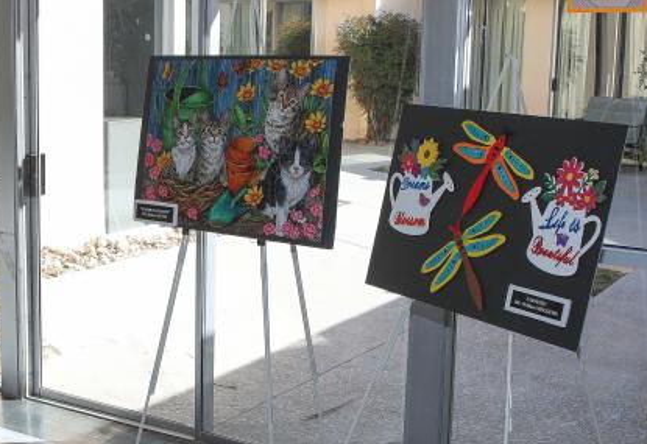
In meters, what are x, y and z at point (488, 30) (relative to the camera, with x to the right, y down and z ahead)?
(0.54, -0.63, 3.76)

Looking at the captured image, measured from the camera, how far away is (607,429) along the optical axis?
3796 mm

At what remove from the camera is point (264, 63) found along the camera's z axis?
3.49m

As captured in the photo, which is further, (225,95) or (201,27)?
(201,27)

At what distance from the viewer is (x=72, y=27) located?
474 cm

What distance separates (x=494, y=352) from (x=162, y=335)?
3.90ft

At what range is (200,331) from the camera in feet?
14.5

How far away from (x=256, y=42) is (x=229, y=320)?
111 centimetres

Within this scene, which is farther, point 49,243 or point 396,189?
point 49,243

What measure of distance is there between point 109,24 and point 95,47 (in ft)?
0.43

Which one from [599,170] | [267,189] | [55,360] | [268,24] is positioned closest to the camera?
[599,170]

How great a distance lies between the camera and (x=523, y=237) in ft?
9.53

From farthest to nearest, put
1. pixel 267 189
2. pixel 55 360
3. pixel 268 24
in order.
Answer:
pixel 55 360 → pixel 268 24 → pixel 267 189

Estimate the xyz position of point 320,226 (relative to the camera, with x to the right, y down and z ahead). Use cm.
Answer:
(-1, 1, 336)

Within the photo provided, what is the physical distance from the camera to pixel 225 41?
14.0ft

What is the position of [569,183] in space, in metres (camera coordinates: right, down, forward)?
(0.60, -0.10, 2.83)

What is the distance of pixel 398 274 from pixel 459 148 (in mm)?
395

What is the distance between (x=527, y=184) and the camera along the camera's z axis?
2915 millimetres

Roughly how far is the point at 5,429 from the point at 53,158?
1.19 m

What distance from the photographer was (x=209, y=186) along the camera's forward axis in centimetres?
359

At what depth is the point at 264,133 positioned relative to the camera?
137 inches

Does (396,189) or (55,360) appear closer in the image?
(396,189)

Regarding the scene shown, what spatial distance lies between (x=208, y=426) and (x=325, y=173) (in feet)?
5.09
